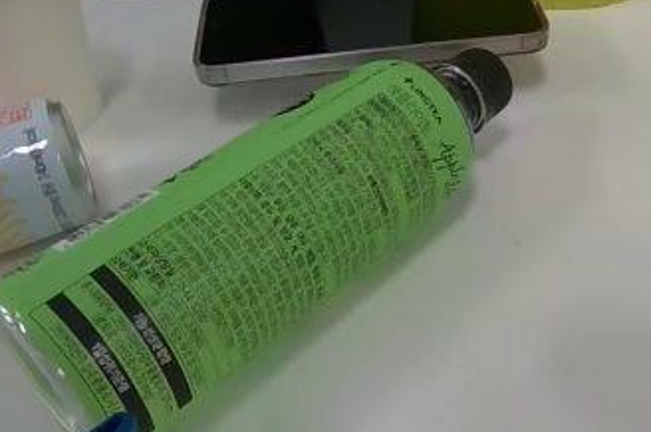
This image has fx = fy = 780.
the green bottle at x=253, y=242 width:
6.1 centimetres
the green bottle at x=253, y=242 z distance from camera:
23.0 centimetres
